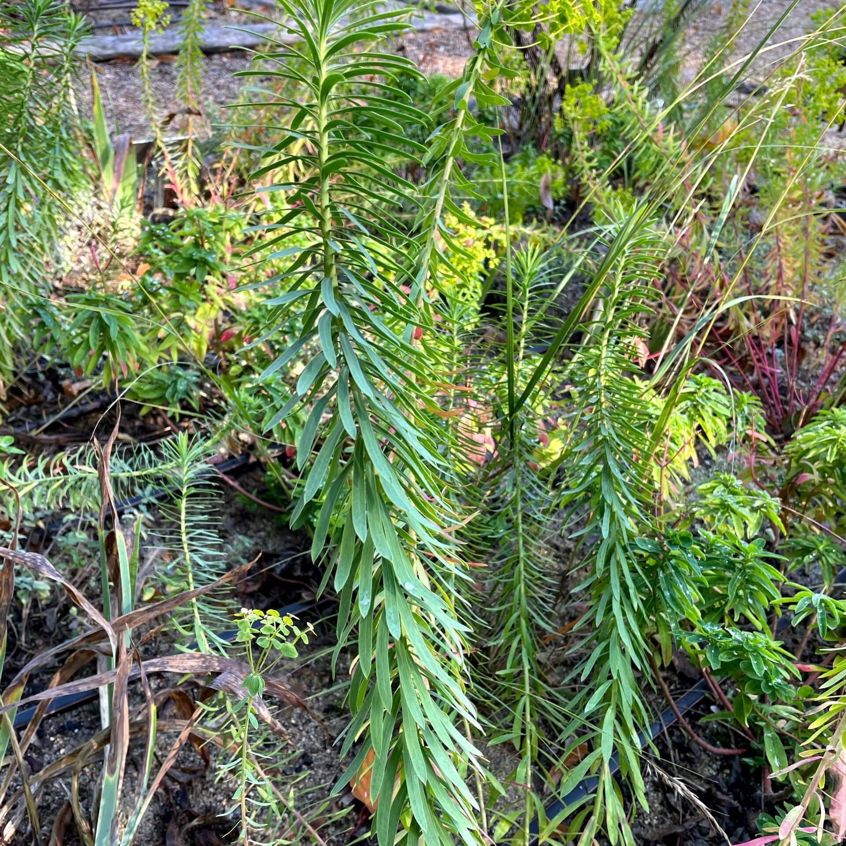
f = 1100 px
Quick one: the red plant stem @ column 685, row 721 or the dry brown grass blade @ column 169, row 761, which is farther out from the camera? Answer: the red plant stem
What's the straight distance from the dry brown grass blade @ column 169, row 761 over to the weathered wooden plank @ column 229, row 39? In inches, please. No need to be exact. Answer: 71 inches
